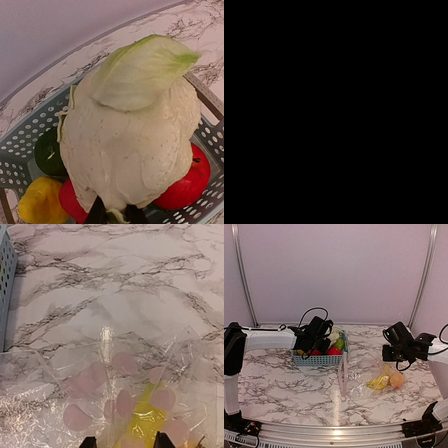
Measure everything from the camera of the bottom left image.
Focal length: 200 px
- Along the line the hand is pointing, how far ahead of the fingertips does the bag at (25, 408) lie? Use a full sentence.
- In the pointing direction, the distance still to close between the jaws and the bag at (25, 408) is 117 millimeters.
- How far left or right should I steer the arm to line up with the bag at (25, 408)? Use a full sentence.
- The left/right displacement of the bag at (25, 408) relative to the tool tip is 130 millimeters to the left.
